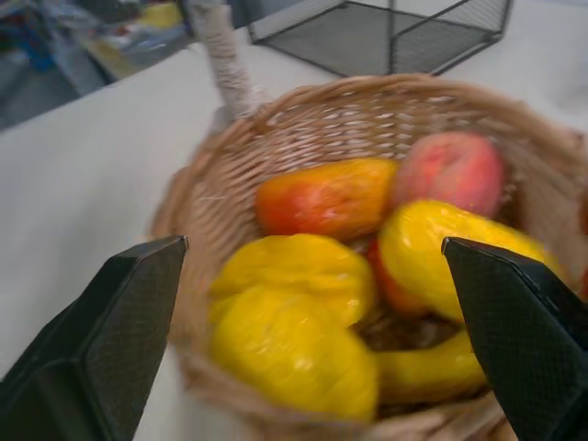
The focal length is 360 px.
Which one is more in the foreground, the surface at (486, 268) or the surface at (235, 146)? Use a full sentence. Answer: Looking at the surface at (486, 268) and the surface at (235, 146), the camera sits closer to the surface at (486, 268).
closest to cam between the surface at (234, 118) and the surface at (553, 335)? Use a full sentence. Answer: Between the surface at (234, 118) and the surface at (553, 335), the one closer to the camera is the surface at (553, 335).
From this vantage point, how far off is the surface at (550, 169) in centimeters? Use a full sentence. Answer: Looking through the camera, the surface at (550, 169) is about 17.3 cm away.
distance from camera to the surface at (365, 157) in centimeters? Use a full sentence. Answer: Seen from the camera, the surface at (365, 157) lies at a depth of 24.1 cm.
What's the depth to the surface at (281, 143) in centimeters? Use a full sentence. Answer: From the viewpoint of this photo, the surface at (281, 143) is 23.2 cm away.
